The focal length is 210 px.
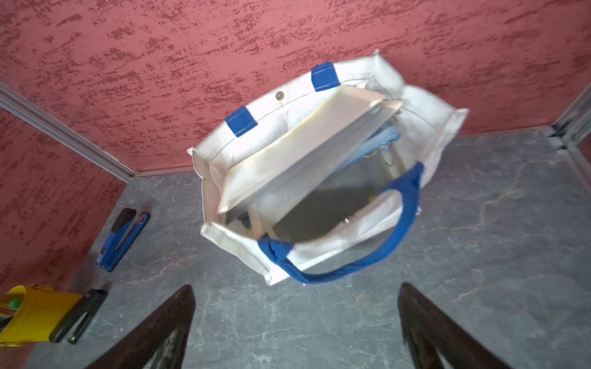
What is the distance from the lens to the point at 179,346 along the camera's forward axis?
8.4 centimetres

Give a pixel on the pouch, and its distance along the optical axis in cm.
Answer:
(382, 140), 23.6 cm

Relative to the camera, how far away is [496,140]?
1.332 feet

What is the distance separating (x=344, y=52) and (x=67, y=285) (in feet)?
3.024

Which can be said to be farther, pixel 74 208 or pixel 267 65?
pixel 74 208

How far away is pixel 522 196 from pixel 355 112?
35.0 cm

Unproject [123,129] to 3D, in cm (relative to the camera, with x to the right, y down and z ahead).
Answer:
(-47.3, -13.4, 58.1)

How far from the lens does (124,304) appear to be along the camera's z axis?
1.560 feet

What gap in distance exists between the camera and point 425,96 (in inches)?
9.20

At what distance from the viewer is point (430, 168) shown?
0.217 meters

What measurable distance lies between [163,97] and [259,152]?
12.36 inches

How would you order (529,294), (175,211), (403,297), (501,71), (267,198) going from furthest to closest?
(175,211) → (501,71) → (529,294) → (267,198) → (403,297)

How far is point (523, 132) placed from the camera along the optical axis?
0.397 m

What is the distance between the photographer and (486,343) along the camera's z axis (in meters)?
0.276

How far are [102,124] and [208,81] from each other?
1.299 feet

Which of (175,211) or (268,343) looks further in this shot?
(175,211)

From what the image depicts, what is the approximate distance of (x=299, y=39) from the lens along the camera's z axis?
333 millimetres

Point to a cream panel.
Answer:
[297, 150]

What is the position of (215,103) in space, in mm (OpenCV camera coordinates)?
(-169, -161, 463)
